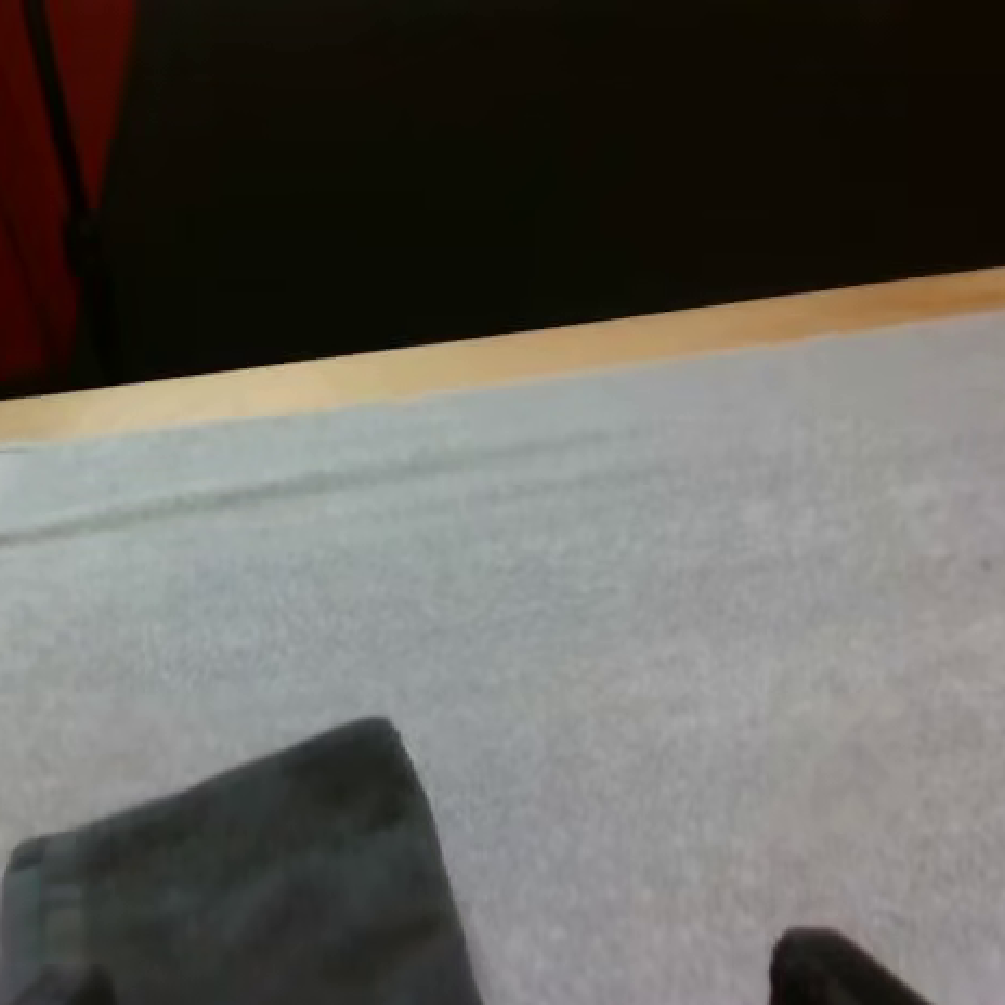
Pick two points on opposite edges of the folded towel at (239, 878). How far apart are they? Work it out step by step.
Real span ≈ 14.9 cm
Endpoints: (5, 878), (447, 878)
Apparent span = 447 - 5 = 442 px
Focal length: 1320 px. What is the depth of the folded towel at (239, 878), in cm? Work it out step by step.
Distance = focal length · real span / apparent span = 1320 · 14.9 / 442 = 44.5 cm
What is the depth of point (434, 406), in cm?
70.9
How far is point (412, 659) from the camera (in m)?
0.545
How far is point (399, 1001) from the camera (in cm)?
39.9
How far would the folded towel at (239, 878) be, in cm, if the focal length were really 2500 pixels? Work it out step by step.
Distance = focal length · real span / apparent span = 2500 · 14.9 / 442 = 84.3 cm
